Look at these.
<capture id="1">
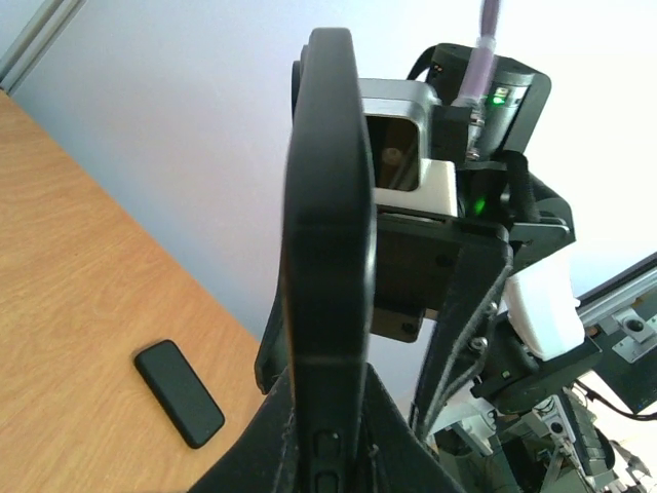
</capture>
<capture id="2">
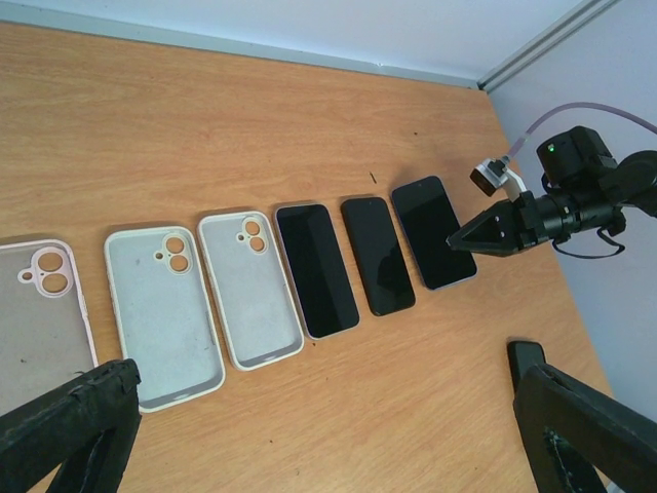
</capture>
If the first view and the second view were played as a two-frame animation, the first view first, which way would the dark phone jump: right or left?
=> Right.
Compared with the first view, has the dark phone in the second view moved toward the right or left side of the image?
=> Right.
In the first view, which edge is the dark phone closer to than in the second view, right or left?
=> Left.
